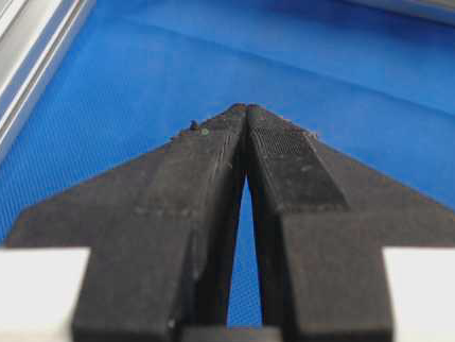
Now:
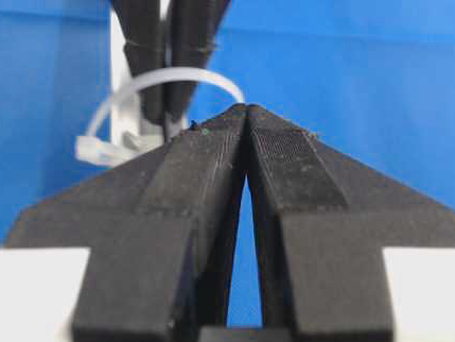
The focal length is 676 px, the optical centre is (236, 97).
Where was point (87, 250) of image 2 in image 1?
on the gripper
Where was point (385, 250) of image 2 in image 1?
on the gripper
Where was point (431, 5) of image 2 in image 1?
out of view
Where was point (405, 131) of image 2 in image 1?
out of view
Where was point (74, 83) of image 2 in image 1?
out of view
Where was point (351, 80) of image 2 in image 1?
out of view
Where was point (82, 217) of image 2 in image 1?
on the gripper
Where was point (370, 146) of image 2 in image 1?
out of view
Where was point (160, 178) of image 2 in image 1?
on the gripper
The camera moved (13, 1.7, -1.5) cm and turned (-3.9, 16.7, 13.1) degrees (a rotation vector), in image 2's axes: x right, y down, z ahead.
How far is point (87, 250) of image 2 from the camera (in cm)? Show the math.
Same point in image 1: it moves with the camera, so can't triangulate
Estimated depth ≈ 7.0 cm
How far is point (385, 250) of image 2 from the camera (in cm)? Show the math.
Same point in image 1: it moves with the camera, so can't triangulate
Estimated depth ≈ 7.0 cm
